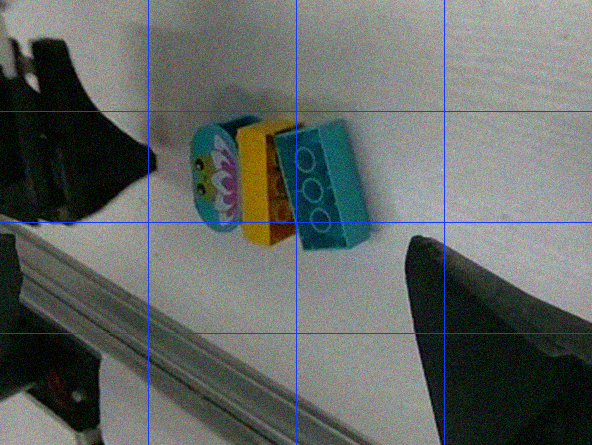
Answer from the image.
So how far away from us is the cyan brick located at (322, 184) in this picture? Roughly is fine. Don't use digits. Three hundred forty-four millimetres
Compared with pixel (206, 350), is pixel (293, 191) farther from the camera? No
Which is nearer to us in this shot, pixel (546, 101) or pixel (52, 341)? Pixel (546, 101)
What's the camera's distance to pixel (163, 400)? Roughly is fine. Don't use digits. Five hundred twenty-three millimetres
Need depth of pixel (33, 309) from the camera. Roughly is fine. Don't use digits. Six hundred twenty-five millimetres
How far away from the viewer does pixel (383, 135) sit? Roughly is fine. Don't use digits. Three hundred thirty-seven millimetres
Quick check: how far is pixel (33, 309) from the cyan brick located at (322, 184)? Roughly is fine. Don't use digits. Three hundred ninety-five millimetres
